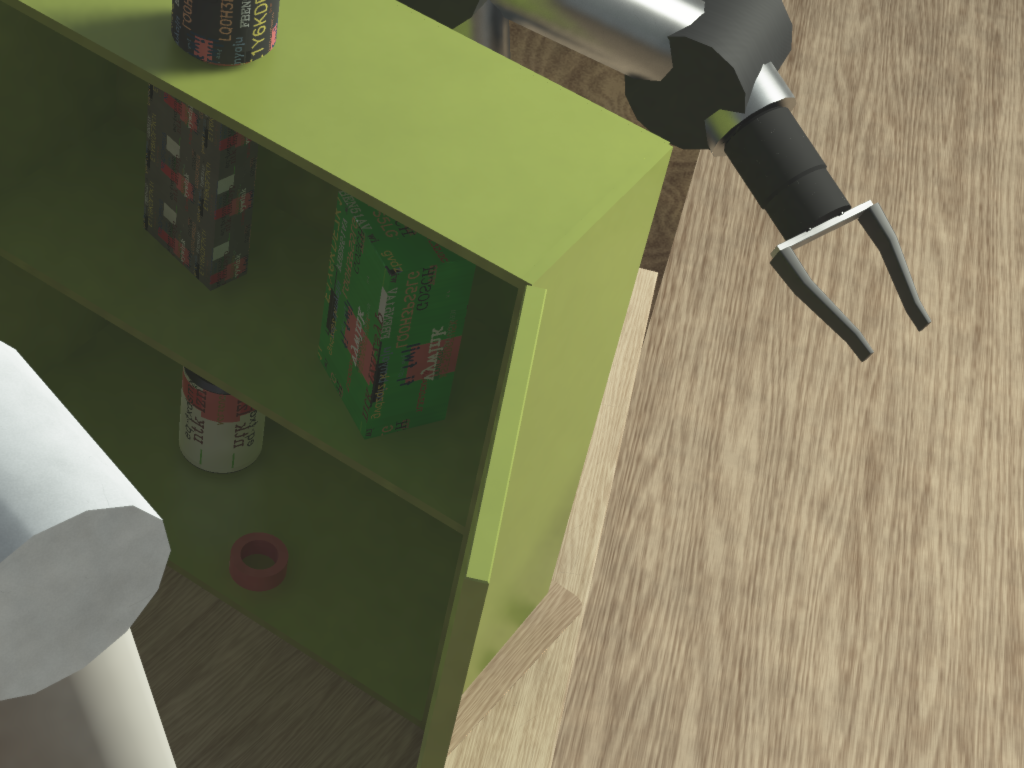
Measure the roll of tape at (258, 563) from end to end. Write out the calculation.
Physical span ≈ 5.2 cm
Endpoints: (258, 532), (258, 590)
Span in pixels = 590 - 532 = 58 px
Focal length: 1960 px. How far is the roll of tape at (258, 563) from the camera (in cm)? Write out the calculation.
Distance = focal length * physical span / span in pixels = 1960 * 5.2 / 58 = 175.7 cm
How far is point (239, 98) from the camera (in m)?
1.32
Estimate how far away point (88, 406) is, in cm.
176.5
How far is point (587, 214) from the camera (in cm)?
129.3
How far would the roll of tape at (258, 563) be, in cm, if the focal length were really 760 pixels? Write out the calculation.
Distance = focal length * physical span / span in pixels = 760 * 5.2 / 58 = 68.1 cm
